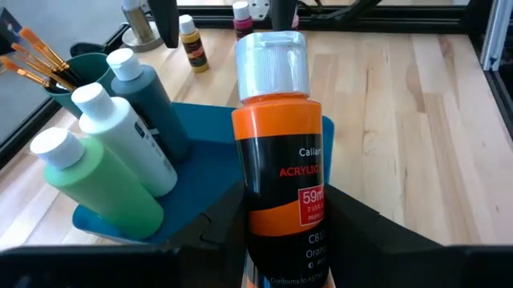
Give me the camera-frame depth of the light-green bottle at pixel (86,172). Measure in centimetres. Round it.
It's about 21 centimetres away.
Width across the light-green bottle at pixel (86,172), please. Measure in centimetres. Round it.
Something like 5 centimetres.
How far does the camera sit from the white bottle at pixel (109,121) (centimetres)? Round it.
The camera is 24 centimetres from the white bottle at pixel (109,121).
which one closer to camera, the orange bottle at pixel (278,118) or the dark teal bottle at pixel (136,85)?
Closer: the orange bottle
